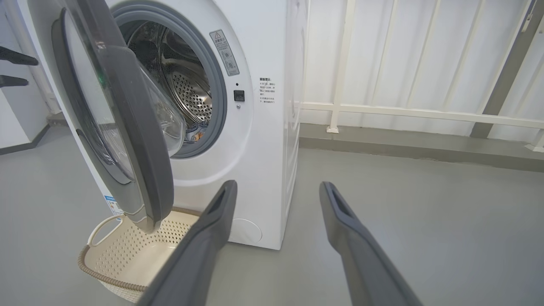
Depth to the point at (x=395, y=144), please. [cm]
104.5
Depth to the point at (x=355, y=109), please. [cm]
107.6
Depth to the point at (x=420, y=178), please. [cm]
89.3
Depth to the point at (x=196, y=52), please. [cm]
38.5
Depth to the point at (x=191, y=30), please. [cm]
37.0
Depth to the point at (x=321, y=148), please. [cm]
113.3
